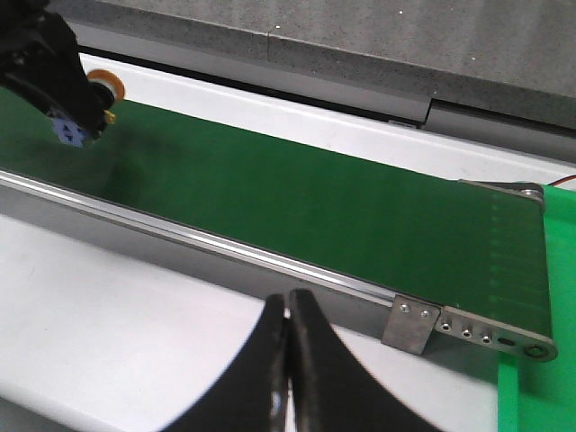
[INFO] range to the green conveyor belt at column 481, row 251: 365 millimeters.
